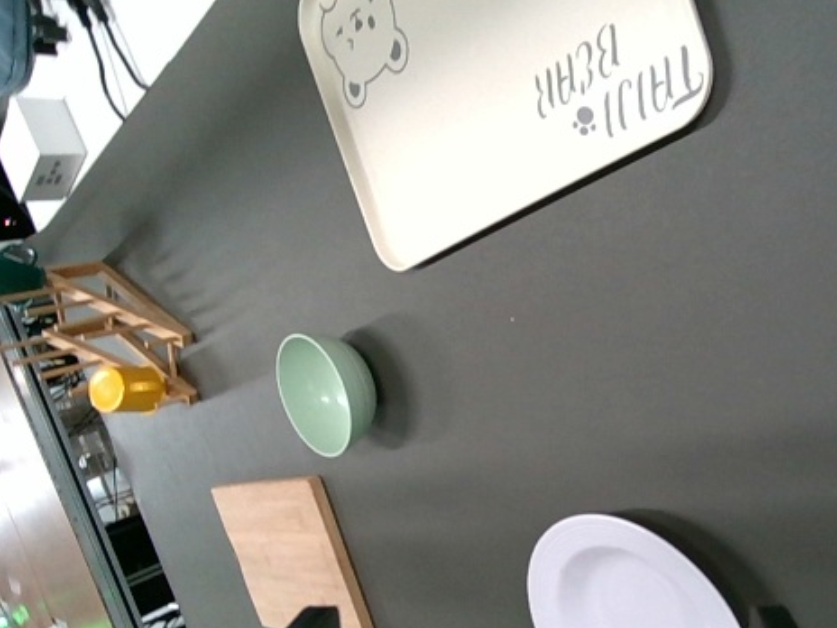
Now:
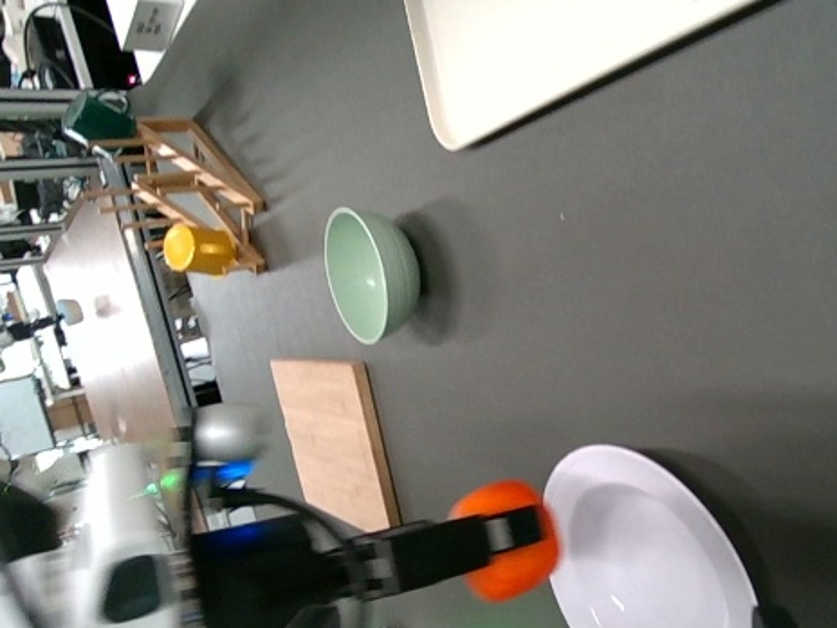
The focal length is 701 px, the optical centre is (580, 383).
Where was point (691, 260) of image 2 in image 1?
[636, 344]
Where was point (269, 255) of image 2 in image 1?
[202, 385]
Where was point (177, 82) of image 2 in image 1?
[82, 227]
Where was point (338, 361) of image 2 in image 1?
[291, 478]
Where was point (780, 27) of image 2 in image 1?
[683, 156]
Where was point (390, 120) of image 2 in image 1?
[330, 248]
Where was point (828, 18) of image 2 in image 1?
[721, 149]
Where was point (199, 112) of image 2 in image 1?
[109, 255]
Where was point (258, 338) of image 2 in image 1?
[193, 467]
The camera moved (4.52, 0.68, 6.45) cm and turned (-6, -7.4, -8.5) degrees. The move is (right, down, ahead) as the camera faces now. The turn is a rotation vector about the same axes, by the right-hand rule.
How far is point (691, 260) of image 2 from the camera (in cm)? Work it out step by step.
In image 1: (636, 344)
Lens distortion: small
Corrected for the turn = (636, 344) rotated by (6, 7.4, 8.5) degrees = (740, 284)
Parallax in x = 740 - 691 = 49 px
Pixels from centre = 740 - 580 = 160 px
Depth = (focal length * move right - pixels from centre * move ahead) / parallax = (701 * 4.52 - 160 * 6.45) / 49 = (3168.52 - 1032) / 49 = 2136.52 / 49 = 43.6 cm
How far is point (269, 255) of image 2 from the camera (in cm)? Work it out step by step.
In image 1: (202, 385)
Lens distortion: small
Corrected for the turn = (202, 385) rotated by (6, 7.4, 8.5) degrees = (318, 267)
Parallax in x = 318 - 269 = 49 px
Pixels from centre = 318 - 580 = -262 px
Depth = (focal length * move right - pixels from centre * move ahead) / parallax = (701 * 4.52 - (-262) * 6.45) / 49 = (3168.52 - (-1689.9)) / 49 = 4858.42 / 49 = 99.2 cm
